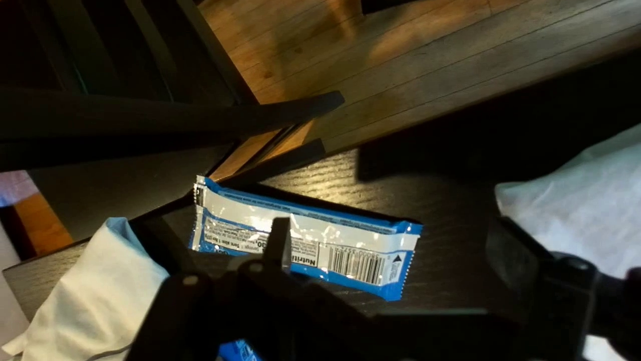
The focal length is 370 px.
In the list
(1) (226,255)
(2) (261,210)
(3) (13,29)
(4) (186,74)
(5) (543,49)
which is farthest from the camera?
(5) (543,49)

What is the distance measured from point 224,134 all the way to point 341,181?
0.282 m

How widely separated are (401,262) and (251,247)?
9.2cm

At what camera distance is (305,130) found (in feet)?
3.364

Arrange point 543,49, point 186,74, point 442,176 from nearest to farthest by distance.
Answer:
point 442,176 → point 186,74 → point 543,49

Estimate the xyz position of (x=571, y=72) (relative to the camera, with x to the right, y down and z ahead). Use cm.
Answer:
(11.6, -5.2, 17.2)

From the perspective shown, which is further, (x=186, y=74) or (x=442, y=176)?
(x=186, y=74)

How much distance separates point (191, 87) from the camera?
528mm

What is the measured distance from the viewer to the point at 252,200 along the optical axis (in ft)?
0.738

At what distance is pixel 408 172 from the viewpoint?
0.204 metres

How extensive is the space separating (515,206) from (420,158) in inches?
2.06

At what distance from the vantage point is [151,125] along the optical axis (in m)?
0.309

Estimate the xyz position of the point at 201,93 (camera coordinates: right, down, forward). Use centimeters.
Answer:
(-17.7, -13.1, 53.3)

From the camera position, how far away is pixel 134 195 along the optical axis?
0.655m

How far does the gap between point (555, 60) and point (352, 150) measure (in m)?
0.821

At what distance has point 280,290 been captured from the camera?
98mm

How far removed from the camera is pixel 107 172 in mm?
661

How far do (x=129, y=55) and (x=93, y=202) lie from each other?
0.409 m

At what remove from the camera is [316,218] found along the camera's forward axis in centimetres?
21.4

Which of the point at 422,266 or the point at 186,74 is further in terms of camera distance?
the point at 186,74

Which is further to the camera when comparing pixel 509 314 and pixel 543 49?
pixel 543 49

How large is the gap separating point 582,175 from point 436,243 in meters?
0.078

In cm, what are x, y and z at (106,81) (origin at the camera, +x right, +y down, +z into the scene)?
(-18.2, -8.6, 30.9)
